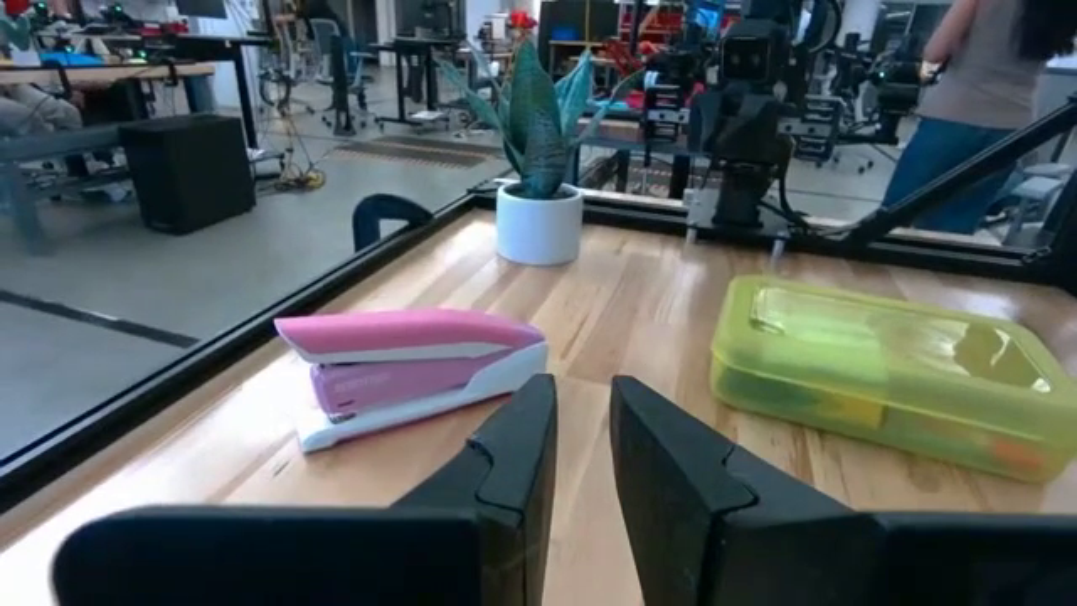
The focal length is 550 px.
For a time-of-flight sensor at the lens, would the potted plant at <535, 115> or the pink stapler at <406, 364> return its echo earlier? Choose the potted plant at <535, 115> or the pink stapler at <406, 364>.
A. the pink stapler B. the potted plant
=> A
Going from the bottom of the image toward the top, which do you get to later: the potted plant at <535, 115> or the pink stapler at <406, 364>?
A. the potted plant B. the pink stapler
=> A
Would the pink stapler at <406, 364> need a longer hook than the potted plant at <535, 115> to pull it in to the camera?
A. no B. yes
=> A
